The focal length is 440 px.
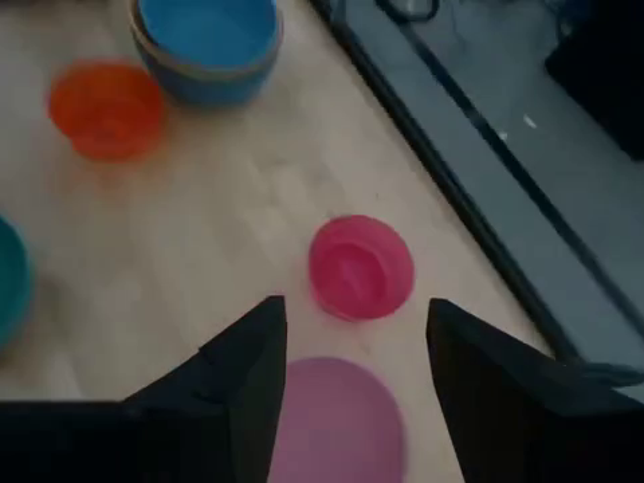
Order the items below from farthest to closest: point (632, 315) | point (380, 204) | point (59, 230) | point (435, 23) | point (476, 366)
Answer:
point (435, 23) > point (632, 315) > point (380, 204) > point (59, 230) > point (476, 366)

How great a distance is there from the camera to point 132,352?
0.413 m

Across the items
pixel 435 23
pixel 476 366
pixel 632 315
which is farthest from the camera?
pixel 435 23

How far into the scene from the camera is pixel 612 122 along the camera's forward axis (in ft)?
6.213

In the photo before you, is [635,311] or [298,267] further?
[635,311]

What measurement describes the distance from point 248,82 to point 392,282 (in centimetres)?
28.2

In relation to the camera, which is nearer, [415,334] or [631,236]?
[415,334]

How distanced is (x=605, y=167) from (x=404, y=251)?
180.0cm

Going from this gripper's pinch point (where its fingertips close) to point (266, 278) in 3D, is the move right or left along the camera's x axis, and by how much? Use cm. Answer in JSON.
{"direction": "left", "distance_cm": 6.9}

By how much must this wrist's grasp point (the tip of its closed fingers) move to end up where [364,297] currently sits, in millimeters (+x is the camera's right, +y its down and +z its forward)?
(40, 44, 388)

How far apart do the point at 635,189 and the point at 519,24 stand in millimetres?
944

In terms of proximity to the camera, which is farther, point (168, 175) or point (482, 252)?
point (482, 252)

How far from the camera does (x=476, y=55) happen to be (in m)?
1.938

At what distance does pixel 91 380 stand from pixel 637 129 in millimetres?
2174

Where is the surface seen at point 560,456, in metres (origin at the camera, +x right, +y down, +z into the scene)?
(0.031, 0.028, 0.057)

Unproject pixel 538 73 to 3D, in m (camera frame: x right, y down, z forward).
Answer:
(0.987, -0.769, 2.000)

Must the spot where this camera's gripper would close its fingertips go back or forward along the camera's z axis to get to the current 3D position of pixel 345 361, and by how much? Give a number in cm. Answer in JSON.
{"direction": "forward", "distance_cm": 28.2}

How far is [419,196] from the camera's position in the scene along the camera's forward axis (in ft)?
1.900

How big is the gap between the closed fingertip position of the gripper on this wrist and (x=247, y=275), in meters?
0.376

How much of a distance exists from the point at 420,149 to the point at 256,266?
282 millimetres

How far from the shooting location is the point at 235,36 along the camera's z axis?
54.3cm

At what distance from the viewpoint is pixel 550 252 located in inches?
62.92

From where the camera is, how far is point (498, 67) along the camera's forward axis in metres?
1.946

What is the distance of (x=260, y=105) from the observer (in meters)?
0.573

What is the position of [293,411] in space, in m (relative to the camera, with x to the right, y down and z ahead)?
(-0.027, 0.157, 0.401)

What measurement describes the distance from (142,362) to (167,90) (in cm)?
32.0

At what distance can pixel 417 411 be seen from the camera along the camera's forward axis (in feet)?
1.520
